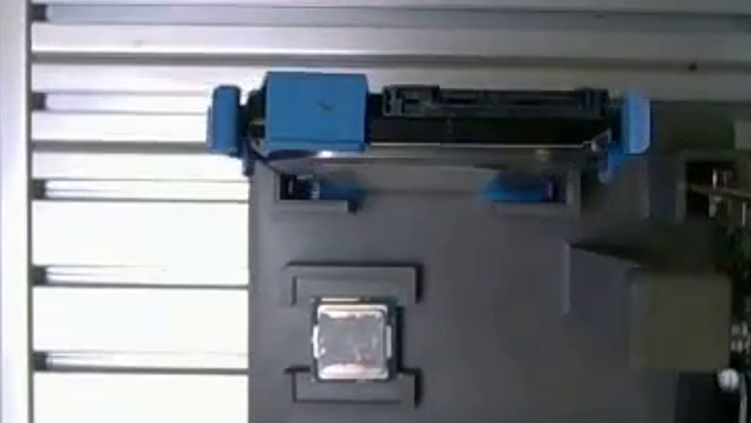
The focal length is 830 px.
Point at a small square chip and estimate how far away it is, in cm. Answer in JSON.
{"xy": [354, 339], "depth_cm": 35.9}
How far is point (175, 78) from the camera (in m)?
0.373
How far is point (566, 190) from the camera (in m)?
0.332
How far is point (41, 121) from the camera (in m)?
0.374
